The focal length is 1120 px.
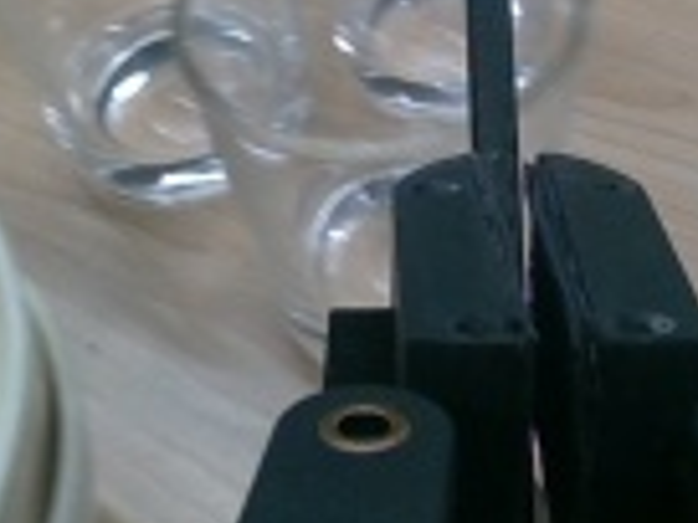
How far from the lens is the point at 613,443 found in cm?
7.7

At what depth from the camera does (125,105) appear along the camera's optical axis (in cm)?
25.0

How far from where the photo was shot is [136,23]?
22.5 centimetres

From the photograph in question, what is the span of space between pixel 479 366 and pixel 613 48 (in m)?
0.234

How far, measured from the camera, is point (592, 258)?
8.5 cm

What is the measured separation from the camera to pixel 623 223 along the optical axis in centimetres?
9.2

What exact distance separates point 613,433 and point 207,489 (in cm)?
16.8

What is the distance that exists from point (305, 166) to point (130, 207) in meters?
0.110

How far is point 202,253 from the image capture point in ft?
0.885

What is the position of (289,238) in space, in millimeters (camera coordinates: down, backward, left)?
(-4, -206, 10)

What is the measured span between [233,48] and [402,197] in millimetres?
125

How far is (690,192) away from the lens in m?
0.263

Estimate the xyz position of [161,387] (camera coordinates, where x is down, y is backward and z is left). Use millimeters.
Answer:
(27, -250, 41)

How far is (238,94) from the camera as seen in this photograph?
0.701 feet

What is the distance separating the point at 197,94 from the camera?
18.6 cm

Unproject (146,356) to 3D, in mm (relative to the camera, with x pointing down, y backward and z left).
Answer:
(21, -255, 45)
